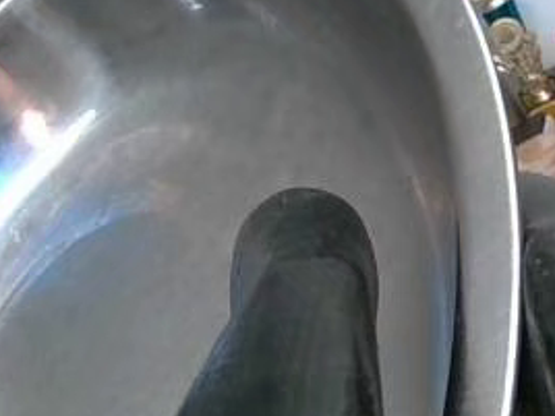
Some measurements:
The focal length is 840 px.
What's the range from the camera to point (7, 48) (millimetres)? 199 mm
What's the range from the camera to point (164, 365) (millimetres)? 154 mm
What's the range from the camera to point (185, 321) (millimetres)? 156 mm
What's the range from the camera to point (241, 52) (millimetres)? 165 mm
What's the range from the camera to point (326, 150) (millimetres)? 140 mm
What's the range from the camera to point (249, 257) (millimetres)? 88 mm
